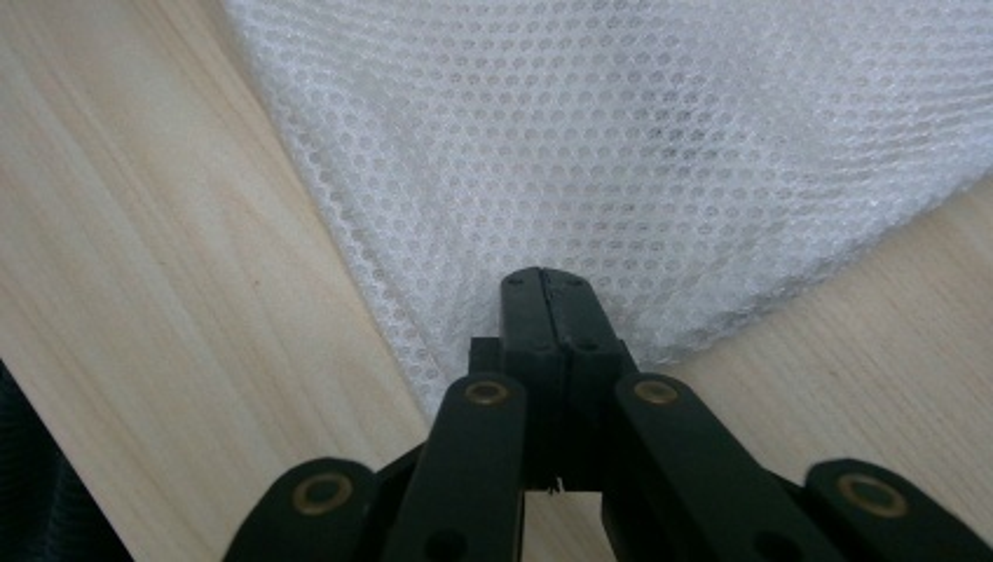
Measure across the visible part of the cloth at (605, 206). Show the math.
True span ≈ 13.0 cm
Edges: (319, 206), (930, 206)
Span in pixels = 930 - 319 = 611 px
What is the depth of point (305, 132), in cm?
11.5
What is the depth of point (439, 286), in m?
0.097
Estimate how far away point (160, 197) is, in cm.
11.9
